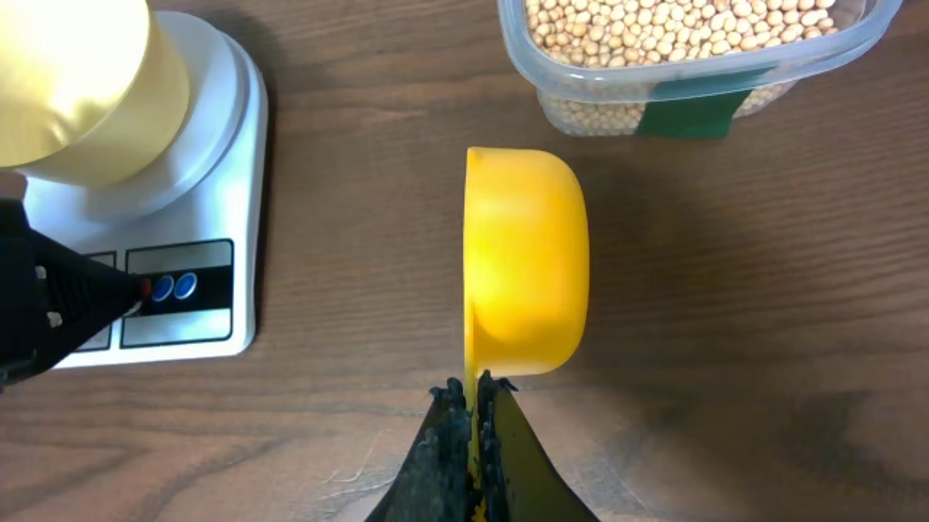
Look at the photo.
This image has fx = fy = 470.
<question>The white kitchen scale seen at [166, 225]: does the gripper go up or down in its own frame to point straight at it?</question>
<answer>down</answer>
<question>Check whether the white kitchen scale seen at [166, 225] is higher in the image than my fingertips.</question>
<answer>yes</answer>
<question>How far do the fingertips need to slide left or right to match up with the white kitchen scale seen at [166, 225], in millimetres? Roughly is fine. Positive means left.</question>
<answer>+168</answer>
